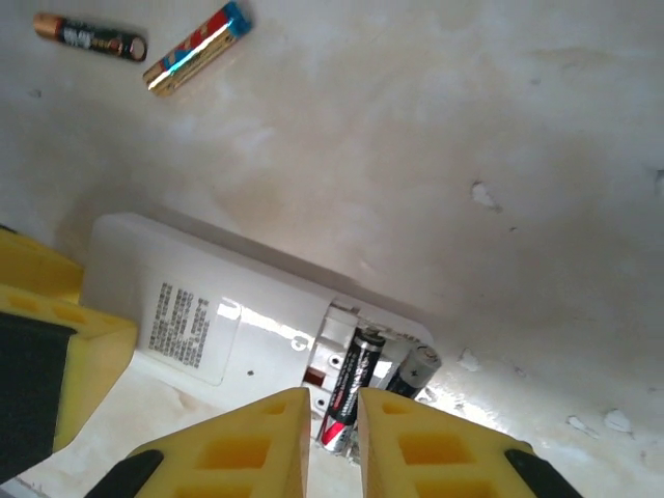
The distance separating the spot at (21, 185) and the dark battery @ (348, 379) is roughly 16.0 centimeters.
The distance from the camera to the dark battery @ (348, 379) is 12.7 centimeters.
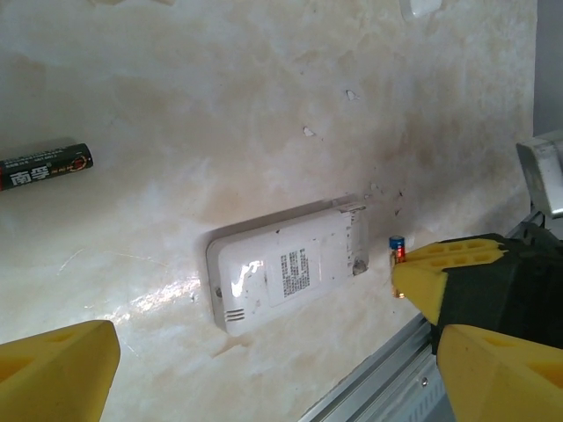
The distance separating the loose battery @ (44, 167) and the spot at (325, 331) is roughly 20.5 centimeters.
The distance from the camera to the loose battery @ (44, 167) is 12.6 centimeters.
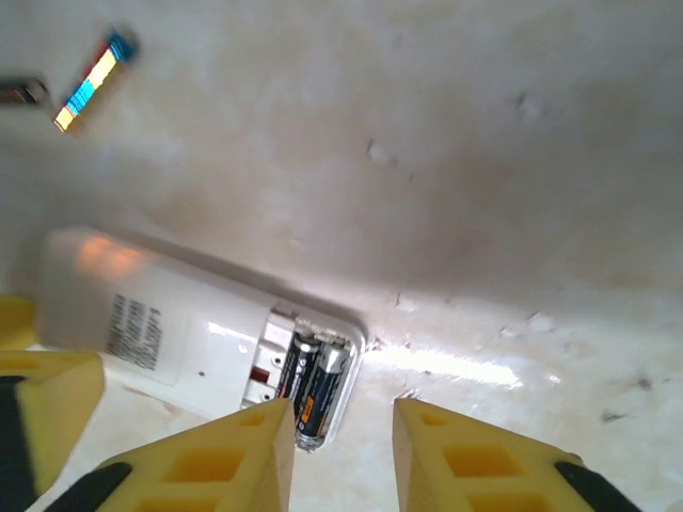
The distance separating the short rod @ (93, 69) and the spot at (207, 386) is roughly 12.2 centimeters.
The distance from the camera to the spot at (365, 61) is 14.1 centimeters.
